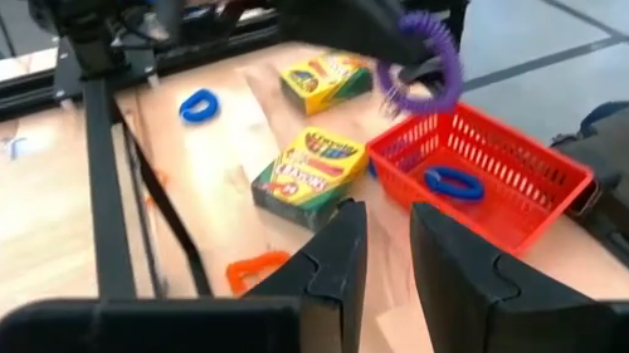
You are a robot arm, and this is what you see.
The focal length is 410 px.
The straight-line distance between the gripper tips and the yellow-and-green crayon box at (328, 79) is 39 centimeters.
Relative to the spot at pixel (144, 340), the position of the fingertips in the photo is higher.
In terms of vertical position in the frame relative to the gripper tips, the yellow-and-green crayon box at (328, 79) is further up.
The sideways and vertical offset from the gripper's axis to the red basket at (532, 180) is 15 centimeters right and 9 centimeters down.
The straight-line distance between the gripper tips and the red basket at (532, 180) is 29 centimeters.
